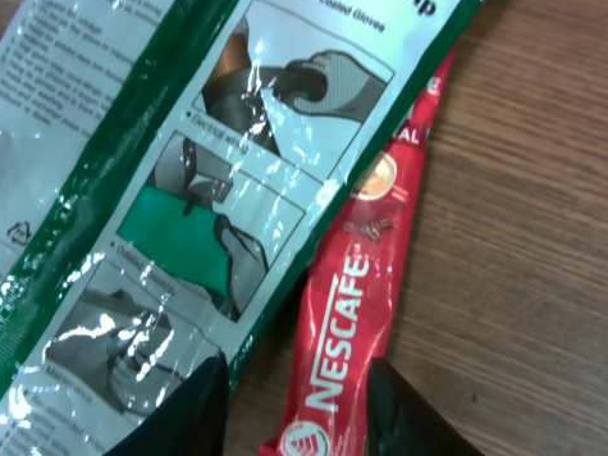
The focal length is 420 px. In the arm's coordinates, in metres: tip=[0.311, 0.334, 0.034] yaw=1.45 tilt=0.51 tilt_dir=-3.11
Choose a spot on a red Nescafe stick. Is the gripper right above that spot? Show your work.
Red Nescafe stick: at (333, 341)
Where the gripper would land: (305, 347)
Error right in the picture ≈ 0.009 m
Error up in the picture ≈ 0.002 m
Picture right, in the arm's axes = (cos(yaw), sin(yaw)) = (cos(1.45), sin(1.45)) = (0.121, 0.993)
Picture up, in the arm's axes = (-sin(yaw), cos(yaw)) = (-0.993, 0.121)
Move = error right × picture right + error up × picture up = 0.009 × (0.121, 0.993) + 0.002 × (-0.993, 0.121) = (-0.001, 0.009) m
Goal = tip + move = (0.311, 0.334) + (-0.001, 0.009) = (0.310, 0.343) m
Distance to move = √((-0.001)² + 0.009²) = 0.009 m
Lined up (within 0.02 m)? 0.009 < 0.02, so yes
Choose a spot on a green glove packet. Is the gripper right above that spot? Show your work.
Green glove packet: at (147, 187)
Where the gripper would land: (305, 347)
Error right in the picture ≈ -0.050 m
Error up in the picture ≈ 0.049 m
Picture right, in the arm's axes = (cos(yaw), sin(yaw)) = (cos(1.45), sin(1.45)) = (0.121, 0.993)
Picture up, in the arm's axes = (-sin(yaw), cos(yaw)) = (-0.993, 0.121)
Move = error right × picture right + error up × picture up = -0.050 × (0.121, 0.993) + 0.049 × (-0.993, 0.121) = (-0.055, -0.044) m
Goal = tip + move = (0.311, 0.334) + (-0.055, -0.044) = (0.256, 0.290) m
Distance to move = √((-0.055)² + (-0.044)²) = 0.070 m
Lined up (within 0.02 m)? 0.070 ≥ 0.02, so no
